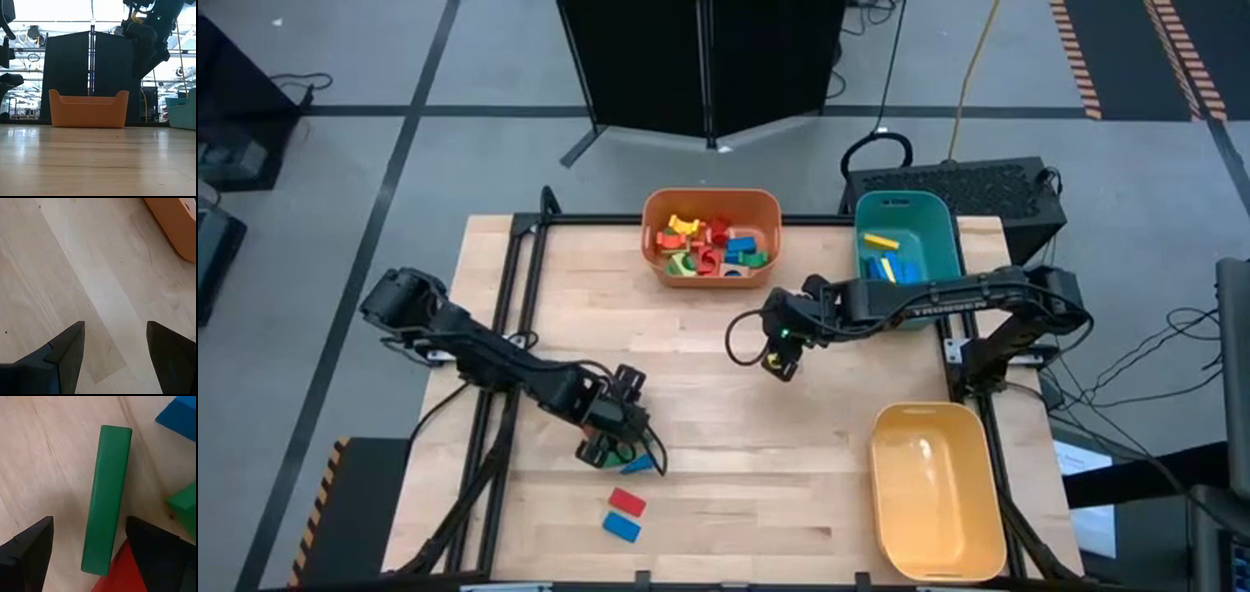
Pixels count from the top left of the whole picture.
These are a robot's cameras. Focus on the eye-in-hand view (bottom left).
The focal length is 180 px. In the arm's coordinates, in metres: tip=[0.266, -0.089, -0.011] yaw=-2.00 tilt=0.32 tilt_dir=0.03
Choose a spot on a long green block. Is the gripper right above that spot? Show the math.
Long green block: pixel (107, 494)
Going straight down, the gripper lands at: (91, 526)
Error right in the picture ≈ 0.009 m
Error up in the picture ≈ 0.022 m
Picture right, in the arm's axes = (cos(yaw), sin(yaw)) = (cos(-2.00), sin(-2.00)) = (-0.416, -0.909)
Picture up, in the arm's axes = (-sin(yaw), cos(yaw)) = (0.909, -0.416)
Move = error right × picture right + error up × picture up = 0.009 × (-0.416, -0.909) + 0.022 × (0.909, -0.416) = (0.016, -0.017) m
Goal = tip + move = (0.266, -0.089) + (0.016, -0.017) = (0.282, -0.106) m
Distance to move = √(0.016² + (-0.017)²) = 0.023 m
Lined up (within 0.02 m)? 0.023 ≥ 0.02, so no
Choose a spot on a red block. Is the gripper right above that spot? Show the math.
Red block: pixel (117, 573)
Going straight down, the gripper lands at: (91, 526)
Error right in the picture ≈ 0.017 m
Error up in the picture ≈ -0.027 m
Picture right, in the arm's axes = (cos(yaw), sin(yaw)) = (cos(-2.00), sin(-2.00)) = (-0.416, -0.909)
Picture up, in the arm's axes = (-sin(yaw), cos(yaw)) = (0.909, -0.416)
Move = error right × picture right + error up × picture up = 0.017 × (-0.416, -0.909) + (-0.027) × (0.909, -0.416) = (-0.032, -0.004) m
Goal = tip + move = (0.266, -0.089) + (-0.032, -0.004) = (0.234, -0.093) m
Distance to move = √((-0.032)² + (-0.004)²) = 0.032 m
Lined up (within 0.02 m)? 0.032 ≥ 0.02, so no
